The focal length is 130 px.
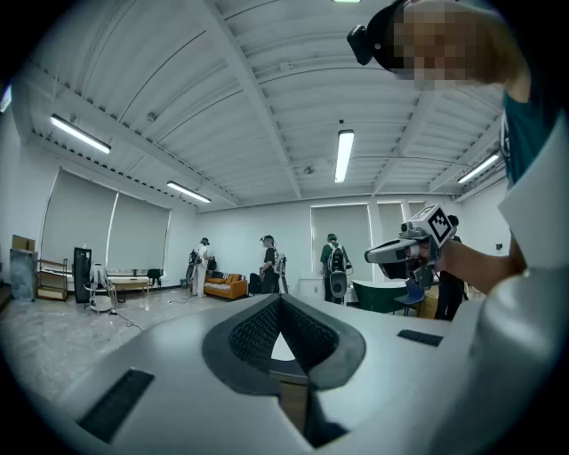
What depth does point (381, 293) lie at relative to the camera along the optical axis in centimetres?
222.9

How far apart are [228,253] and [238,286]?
47.91 inches

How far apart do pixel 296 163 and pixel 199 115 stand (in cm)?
172.4

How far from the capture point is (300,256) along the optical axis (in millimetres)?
3603

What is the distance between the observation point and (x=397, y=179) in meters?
2.77

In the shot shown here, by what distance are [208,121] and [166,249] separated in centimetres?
431.1

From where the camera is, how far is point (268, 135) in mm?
1583

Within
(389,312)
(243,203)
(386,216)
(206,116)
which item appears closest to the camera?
(206,116)

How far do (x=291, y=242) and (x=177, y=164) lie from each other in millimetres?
3309

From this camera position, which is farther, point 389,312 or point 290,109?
point 389,312

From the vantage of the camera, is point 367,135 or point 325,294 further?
point 325,294

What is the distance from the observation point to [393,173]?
2587 mm

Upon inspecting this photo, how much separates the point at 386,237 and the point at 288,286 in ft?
10.08

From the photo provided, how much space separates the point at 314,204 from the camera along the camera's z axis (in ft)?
12.67

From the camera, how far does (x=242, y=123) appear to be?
1568 millimetres

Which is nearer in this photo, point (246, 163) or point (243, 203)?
point (246, 163)

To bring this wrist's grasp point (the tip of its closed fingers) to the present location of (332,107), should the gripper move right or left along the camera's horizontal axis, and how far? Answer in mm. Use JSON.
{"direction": "right", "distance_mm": 598}

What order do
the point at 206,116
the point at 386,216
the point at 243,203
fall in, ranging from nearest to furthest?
1. the point at 206,116
2. the point at 386,216
3. the point at 243,203

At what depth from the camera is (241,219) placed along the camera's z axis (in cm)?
435.3

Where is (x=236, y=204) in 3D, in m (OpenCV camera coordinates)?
(-1.528, -0.712, 4.104)

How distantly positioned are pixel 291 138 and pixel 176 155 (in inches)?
85.97

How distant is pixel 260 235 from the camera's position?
405.0cm

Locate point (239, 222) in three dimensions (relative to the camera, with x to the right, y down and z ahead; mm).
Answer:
(-1483, -151, 4347)

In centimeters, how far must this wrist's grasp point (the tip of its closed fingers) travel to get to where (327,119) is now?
216.1

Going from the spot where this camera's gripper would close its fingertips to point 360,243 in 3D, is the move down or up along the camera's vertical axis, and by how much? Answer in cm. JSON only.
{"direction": "down", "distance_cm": 39.1}

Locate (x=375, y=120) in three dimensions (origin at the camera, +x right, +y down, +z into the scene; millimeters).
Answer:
(1292, -1512, 1376)

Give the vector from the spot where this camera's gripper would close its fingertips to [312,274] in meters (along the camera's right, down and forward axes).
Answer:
(0.705, 1.131, 3.118)
